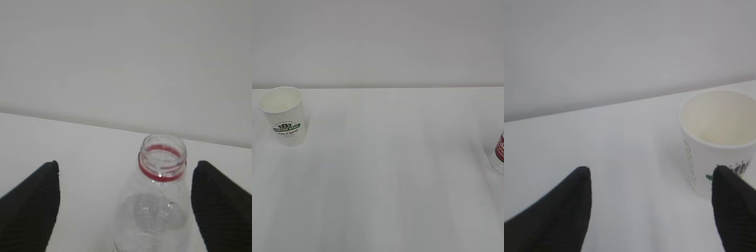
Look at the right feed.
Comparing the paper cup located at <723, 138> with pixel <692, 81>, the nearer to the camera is the paper cup located at <723, 138>.
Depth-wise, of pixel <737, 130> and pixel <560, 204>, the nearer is pixel <560, 204>.
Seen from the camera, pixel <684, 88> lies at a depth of 502 mm.
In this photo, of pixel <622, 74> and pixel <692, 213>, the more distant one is pixel <622, 74>.
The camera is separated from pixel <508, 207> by 346 mm.
